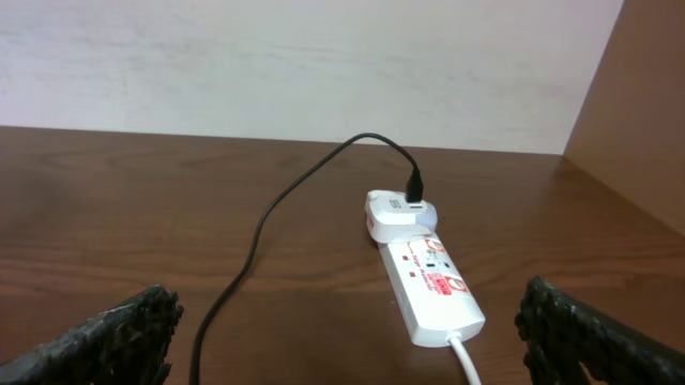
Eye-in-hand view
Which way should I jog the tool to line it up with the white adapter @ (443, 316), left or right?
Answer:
right
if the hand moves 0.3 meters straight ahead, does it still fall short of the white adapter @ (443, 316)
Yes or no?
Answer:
no
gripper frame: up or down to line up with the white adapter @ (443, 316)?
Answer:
down
